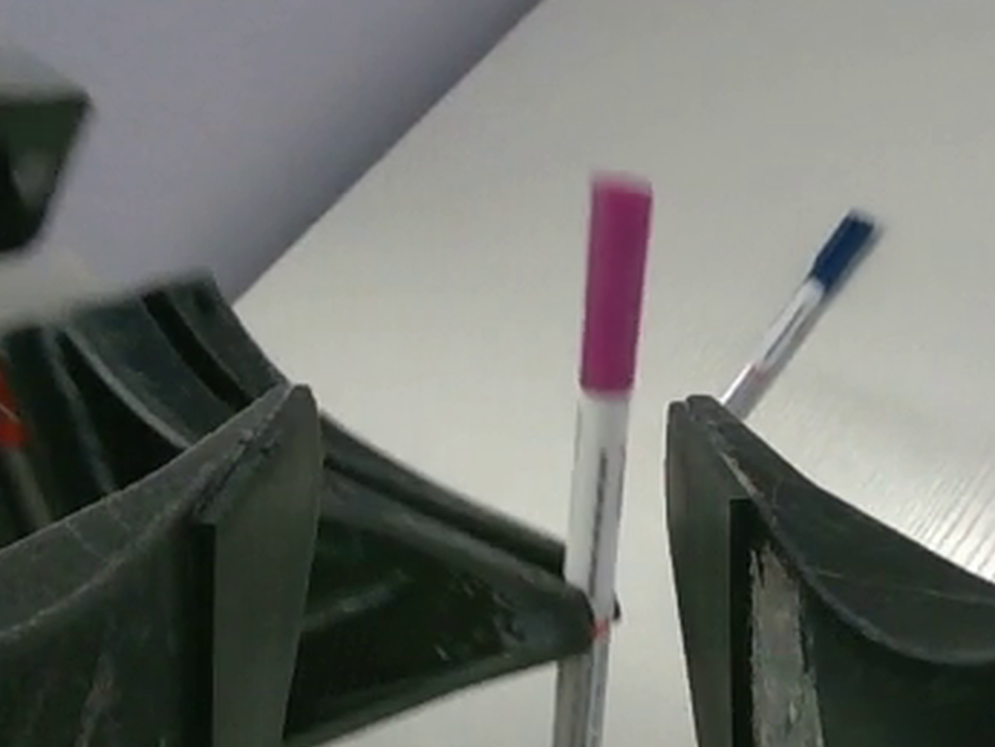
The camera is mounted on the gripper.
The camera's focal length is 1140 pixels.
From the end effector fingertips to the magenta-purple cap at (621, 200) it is 70 mm.
